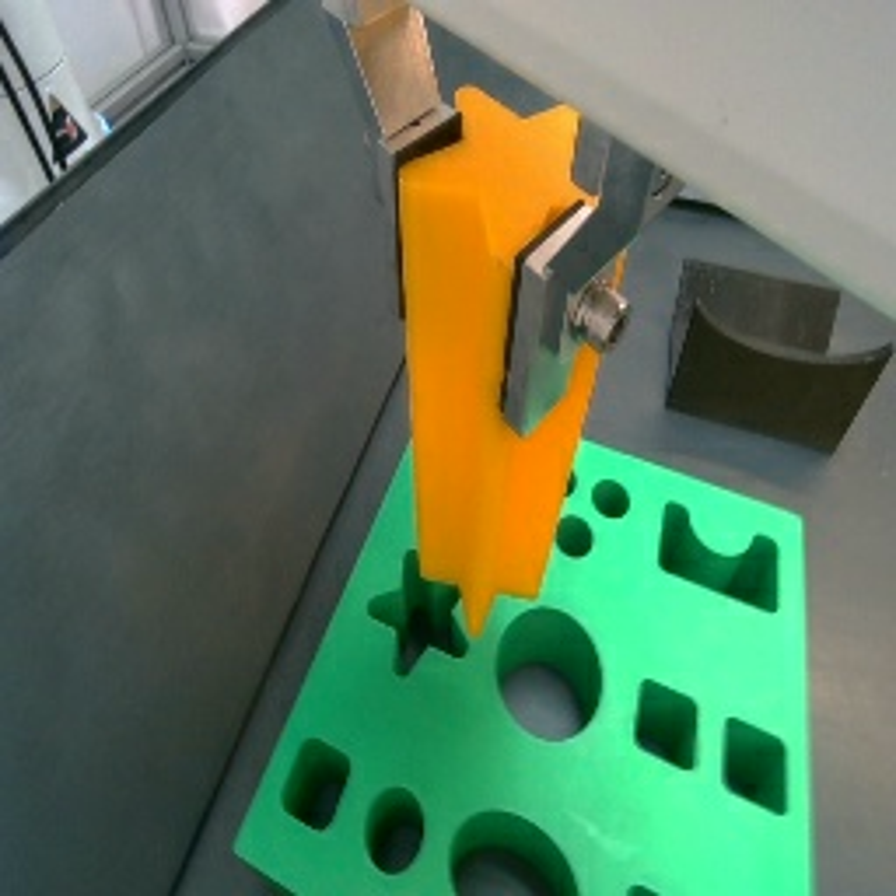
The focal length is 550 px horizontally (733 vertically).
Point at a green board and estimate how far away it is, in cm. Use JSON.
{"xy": [666, 624], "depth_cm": 28.1}
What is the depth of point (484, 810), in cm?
24.1
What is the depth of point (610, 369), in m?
0.448
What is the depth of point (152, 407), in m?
0.305
